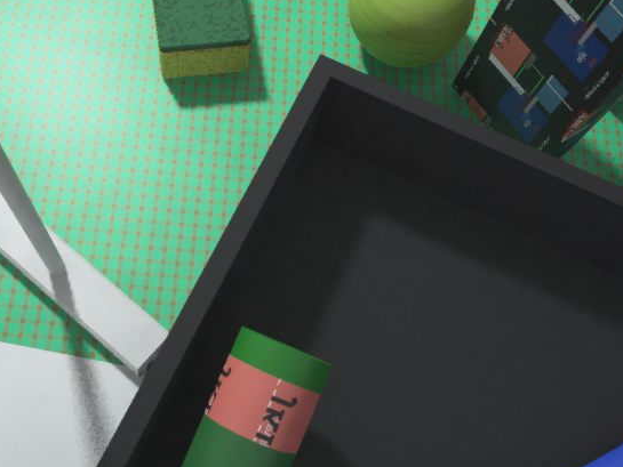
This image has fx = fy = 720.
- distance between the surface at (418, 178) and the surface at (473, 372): 12.8 centimeters
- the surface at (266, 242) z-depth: 45.2 centimeters
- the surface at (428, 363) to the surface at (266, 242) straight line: 12.3 centimeters
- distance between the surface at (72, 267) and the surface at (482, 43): 29.3 centimeters
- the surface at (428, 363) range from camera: 43.8 centimeters
